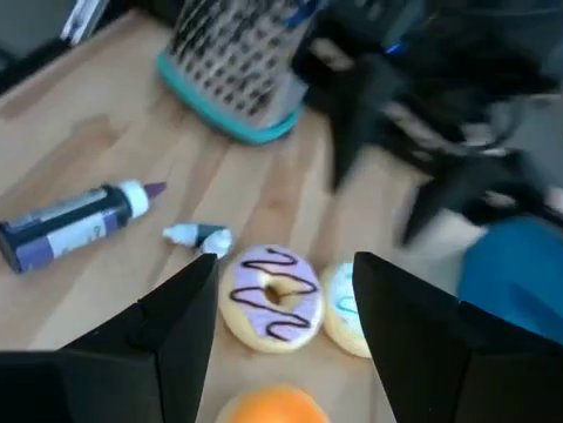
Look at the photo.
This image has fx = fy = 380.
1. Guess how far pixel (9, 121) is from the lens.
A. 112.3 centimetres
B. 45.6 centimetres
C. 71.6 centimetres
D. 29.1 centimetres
D.
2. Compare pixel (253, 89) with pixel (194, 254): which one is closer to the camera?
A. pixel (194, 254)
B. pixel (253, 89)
A.
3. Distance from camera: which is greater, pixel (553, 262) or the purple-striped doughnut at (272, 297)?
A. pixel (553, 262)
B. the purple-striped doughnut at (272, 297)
A.
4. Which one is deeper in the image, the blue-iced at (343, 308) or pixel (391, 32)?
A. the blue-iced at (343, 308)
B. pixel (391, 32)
A.
